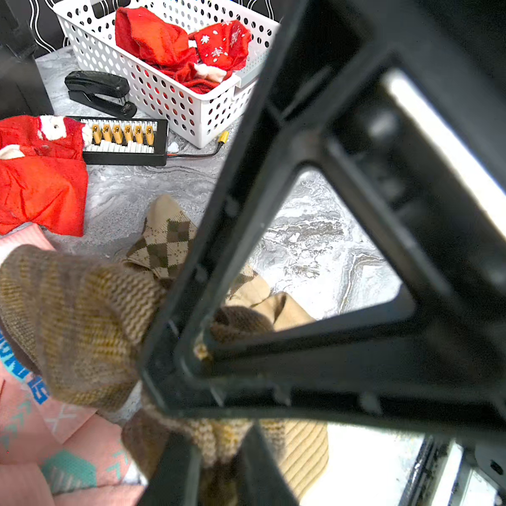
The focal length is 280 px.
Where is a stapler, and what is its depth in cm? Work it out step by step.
Position in the image: (88, 83)
Edge pixels: (95, 108), (108, 73)
Size in pixels = sqrt((108 - 95)^2 + (108 - 73)^2) = 37 px
Physical size: about 5.2 cm
Depth = focal length * physical size / size in pixels = 280 * 5.2 / 37 = 39.4 cm
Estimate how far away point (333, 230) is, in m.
0.341
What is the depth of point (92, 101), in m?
0.422
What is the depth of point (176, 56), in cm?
38.4
